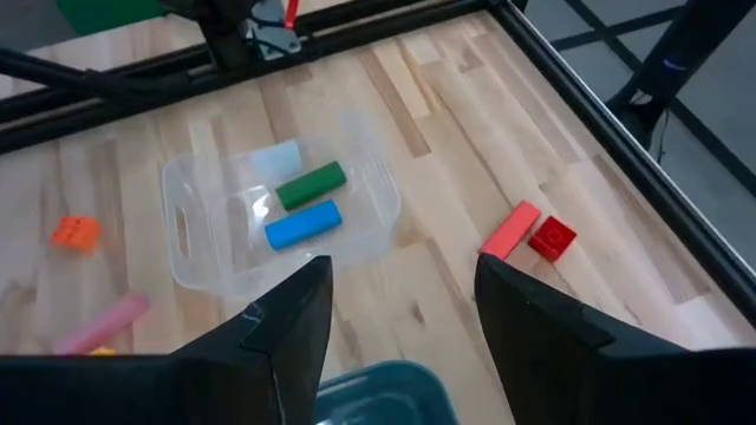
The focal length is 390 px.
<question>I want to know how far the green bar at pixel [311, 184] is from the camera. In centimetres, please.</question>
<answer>Depth: 41.1 cm.</answer>
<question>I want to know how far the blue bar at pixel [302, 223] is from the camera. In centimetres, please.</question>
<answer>Depth: 39.1 cm.</answer>
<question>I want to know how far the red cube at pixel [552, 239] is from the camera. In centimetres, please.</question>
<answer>Depth: 37.0 cm.</answer>
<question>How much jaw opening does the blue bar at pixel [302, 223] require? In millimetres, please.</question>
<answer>About 29 mm.</answer>
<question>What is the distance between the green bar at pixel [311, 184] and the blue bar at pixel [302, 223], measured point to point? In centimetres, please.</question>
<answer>Roughly 4.6 cm in a straight line.</answer>
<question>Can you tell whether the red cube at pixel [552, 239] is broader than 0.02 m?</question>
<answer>Yep.</answer>
